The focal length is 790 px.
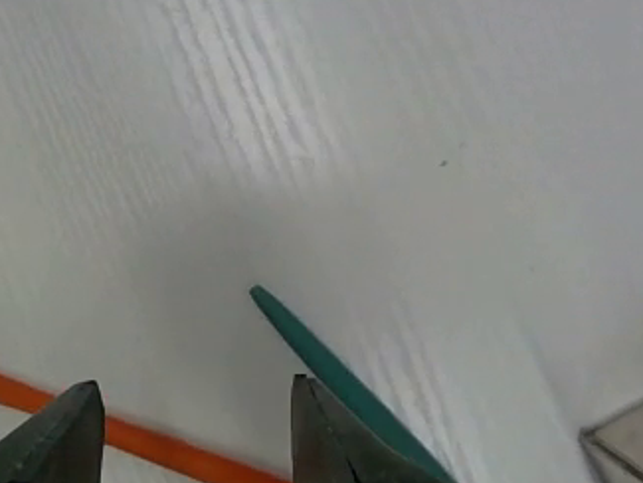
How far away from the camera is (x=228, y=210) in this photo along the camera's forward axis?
20.1 cm

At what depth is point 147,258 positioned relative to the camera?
7.89 inches

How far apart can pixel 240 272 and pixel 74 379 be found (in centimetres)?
5.3

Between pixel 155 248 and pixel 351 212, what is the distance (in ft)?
0.168

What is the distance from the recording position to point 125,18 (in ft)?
0.651

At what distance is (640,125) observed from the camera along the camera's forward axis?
20.8 centimetres

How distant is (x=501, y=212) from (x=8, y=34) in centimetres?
13.4

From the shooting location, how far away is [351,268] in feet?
0.669

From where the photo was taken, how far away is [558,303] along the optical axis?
0.681 ft

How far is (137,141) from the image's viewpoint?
200 millimetres

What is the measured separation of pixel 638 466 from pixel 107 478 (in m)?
0.137

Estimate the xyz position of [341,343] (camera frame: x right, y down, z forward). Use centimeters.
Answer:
(0.5, 2.7, 20.4)

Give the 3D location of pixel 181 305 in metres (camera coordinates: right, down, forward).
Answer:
(-0.037, 0.017, 0.201)

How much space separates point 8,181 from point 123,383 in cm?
6.1

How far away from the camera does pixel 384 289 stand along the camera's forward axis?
20.5 cm

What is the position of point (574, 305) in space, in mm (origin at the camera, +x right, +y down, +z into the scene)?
(64, 17, 208)

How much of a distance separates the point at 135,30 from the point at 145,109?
2.0 centimetres

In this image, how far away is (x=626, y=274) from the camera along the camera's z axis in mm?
208
